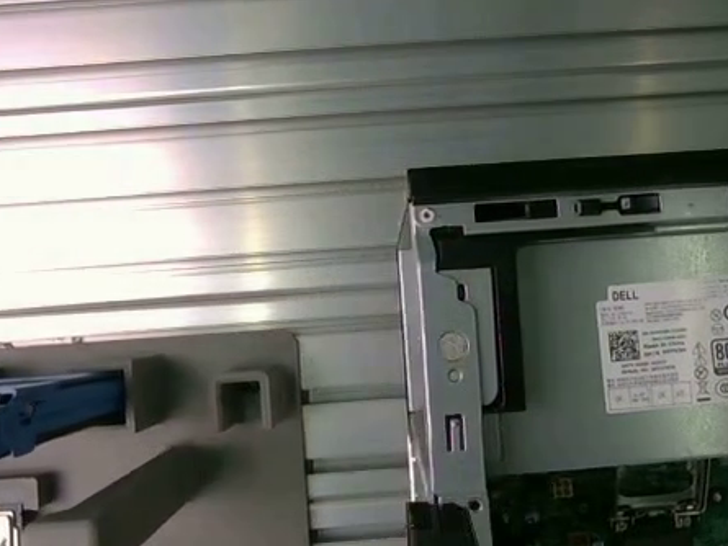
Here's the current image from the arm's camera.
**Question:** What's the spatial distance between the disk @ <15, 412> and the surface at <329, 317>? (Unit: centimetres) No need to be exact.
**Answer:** Around 17cm, point to point.

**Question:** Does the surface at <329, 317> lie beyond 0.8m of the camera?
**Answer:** No.

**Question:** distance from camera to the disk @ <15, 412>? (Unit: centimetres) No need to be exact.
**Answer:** Approximately 24cm.

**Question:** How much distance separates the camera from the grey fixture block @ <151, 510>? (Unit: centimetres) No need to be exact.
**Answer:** Maybe 30cm.

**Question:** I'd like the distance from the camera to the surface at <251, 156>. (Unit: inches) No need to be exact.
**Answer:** I'd say 15in.

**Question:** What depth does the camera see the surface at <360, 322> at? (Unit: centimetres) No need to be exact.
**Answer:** It's roughly 37cm from the lens.

